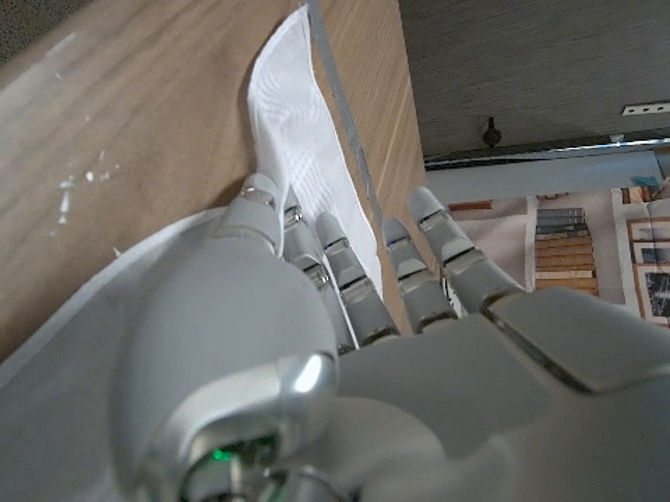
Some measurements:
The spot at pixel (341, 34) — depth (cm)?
23.6cm.

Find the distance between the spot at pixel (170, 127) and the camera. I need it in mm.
107mm.

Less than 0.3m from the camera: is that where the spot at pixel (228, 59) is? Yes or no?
Yes.

